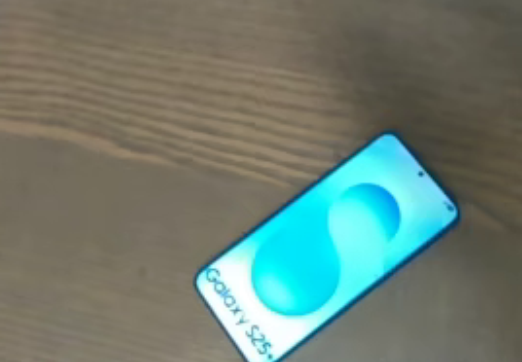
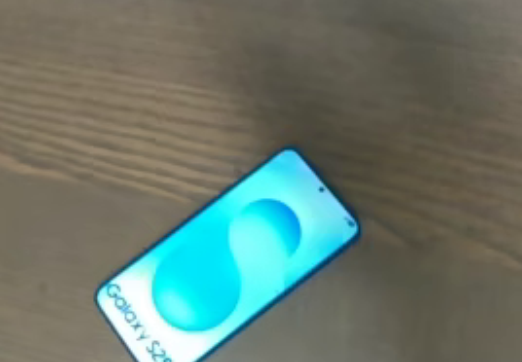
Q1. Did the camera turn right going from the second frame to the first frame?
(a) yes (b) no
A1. b

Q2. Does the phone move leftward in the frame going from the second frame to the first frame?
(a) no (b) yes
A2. a

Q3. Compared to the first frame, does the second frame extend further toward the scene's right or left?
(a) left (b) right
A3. b

